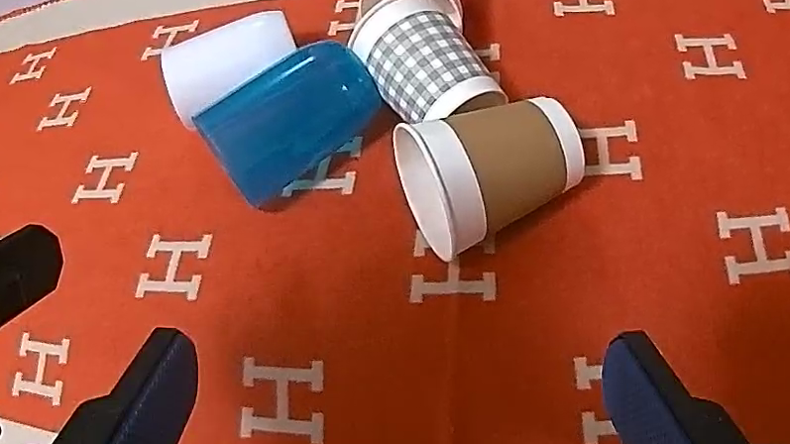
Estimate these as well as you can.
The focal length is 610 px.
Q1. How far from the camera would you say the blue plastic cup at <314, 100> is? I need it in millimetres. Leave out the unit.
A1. 365

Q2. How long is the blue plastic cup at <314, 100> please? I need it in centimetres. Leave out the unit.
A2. 10.7

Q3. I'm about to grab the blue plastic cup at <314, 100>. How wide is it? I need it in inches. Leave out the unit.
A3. 2.6

